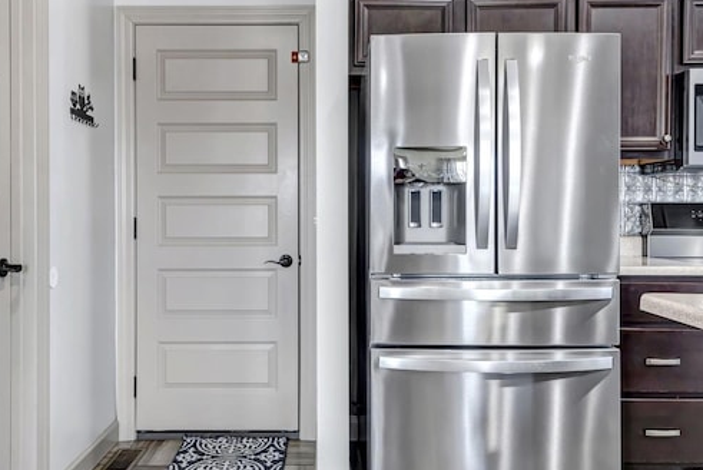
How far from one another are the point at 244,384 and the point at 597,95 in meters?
2.11

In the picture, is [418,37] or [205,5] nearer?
[418,37]

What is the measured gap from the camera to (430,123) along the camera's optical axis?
2.34 meters

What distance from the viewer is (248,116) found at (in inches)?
129

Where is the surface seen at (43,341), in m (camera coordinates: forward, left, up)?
(2.27, 1.09, -0.38)

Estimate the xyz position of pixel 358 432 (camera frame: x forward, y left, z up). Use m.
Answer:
(3.14, -0.03, -0.94)

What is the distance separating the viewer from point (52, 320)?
7.81 feet

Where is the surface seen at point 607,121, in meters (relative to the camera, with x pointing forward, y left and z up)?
(2.39, -0.91, 0.41)

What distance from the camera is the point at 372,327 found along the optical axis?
2393 millimetres

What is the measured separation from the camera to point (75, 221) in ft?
8.60

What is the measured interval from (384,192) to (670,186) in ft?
5.73

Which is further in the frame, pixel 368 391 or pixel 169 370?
pixel 169 370

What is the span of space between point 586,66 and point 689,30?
906 millimetres

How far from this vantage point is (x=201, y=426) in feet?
10.8

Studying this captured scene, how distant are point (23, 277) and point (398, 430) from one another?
143 cm

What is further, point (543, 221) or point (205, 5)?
point (205, 5)

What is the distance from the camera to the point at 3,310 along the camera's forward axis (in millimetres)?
2146

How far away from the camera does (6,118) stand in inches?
84.4

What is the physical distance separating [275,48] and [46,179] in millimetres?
1429

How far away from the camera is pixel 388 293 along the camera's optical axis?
2358 mm

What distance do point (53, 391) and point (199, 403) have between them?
1003 millimetres
